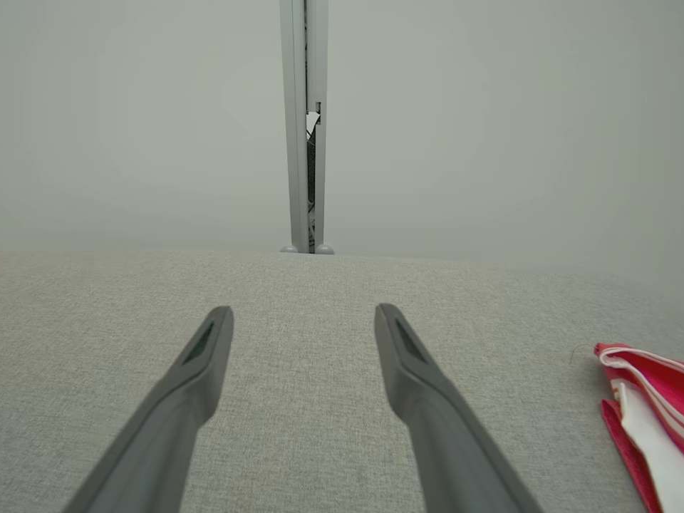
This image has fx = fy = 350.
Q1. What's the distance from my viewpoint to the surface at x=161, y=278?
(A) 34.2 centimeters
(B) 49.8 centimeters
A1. (A) 34.2 centimeters

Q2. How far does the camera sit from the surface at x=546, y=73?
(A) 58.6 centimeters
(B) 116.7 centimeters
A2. (A) 58.6 centimeters

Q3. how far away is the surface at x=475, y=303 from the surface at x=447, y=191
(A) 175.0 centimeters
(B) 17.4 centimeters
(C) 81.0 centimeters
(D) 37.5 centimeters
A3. (D) 37.5 centimeters

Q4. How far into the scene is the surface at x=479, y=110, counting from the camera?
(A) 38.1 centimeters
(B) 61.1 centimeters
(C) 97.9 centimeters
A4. (B) 61.1 centimeters

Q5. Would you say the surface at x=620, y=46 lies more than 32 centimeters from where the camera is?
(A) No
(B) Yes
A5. (B) Yes

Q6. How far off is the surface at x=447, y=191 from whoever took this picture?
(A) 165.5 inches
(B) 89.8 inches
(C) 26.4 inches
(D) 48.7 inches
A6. (C) 26.4 inches

